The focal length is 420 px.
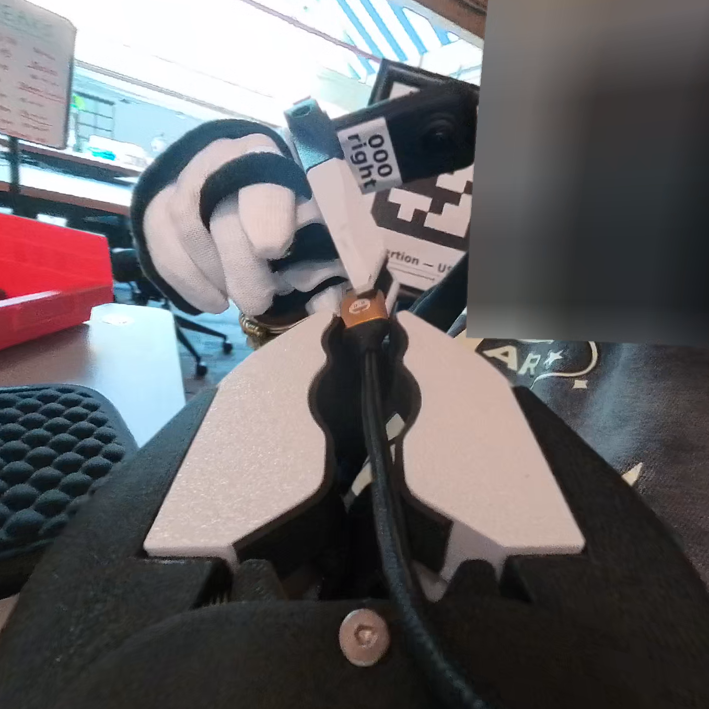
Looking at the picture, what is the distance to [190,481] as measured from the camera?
0.243 feet

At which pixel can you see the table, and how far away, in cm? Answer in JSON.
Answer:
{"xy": [127, 350], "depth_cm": 46.6}

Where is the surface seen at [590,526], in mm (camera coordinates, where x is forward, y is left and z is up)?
(65, -37, -27)

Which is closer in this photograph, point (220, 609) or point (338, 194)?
point (220, 609)

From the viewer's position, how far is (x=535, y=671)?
0.046 meters

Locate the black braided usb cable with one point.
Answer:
(382,470)

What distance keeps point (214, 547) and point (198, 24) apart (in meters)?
6.025

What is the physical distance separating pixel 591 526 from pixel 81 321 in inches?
21.69

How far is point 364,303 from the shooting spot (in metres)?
0.129

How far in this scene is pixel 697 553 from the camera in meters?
0.139

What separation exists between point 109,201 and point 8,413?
1489mm

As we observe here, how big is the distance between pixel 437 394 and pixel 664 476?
0.408ft

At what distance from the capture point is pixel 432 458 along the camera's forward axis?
77 mm

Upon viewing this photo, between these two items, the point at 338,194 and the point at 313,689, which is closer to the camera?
the point at 313,689

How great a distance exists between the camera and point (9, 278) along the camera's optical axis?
1.687 feet

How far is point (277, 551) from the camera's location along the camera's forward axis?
0.068 m

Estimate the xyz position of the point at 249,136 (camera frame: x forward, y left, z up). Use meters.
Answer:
(0.206, 0.051, 0.107)

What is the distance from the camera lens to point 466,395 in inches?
3.60
